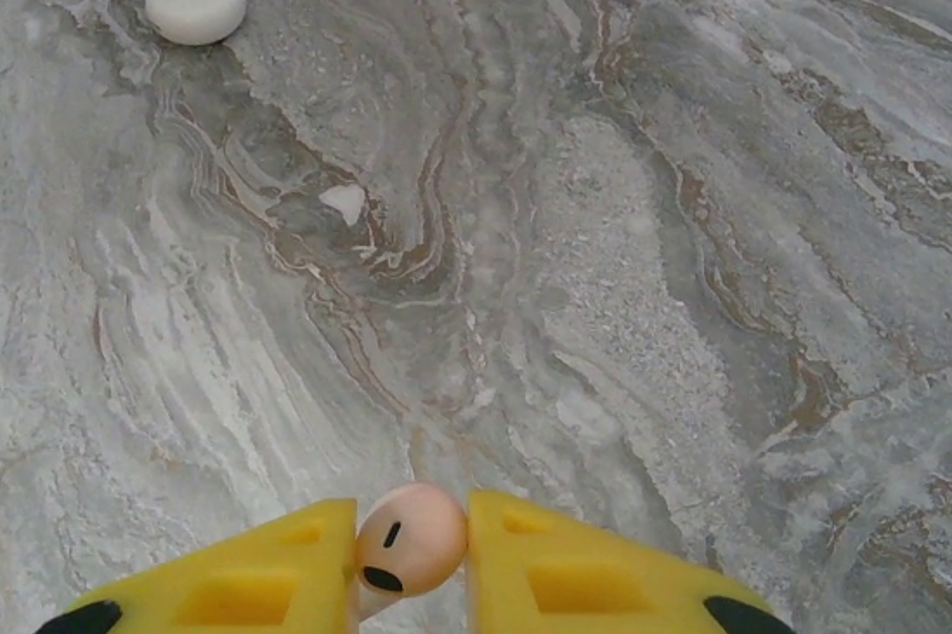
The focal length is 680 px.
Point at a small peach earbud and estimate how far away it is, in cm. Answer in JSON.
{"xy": [411, 541], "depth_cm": 8.8}
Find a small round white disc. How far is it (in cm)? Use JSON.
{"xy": [195, 2], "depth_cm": 33.1}
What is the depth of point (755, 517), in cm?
22.9
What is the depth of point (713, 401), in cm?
25.0
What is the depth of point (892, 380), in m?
0.255
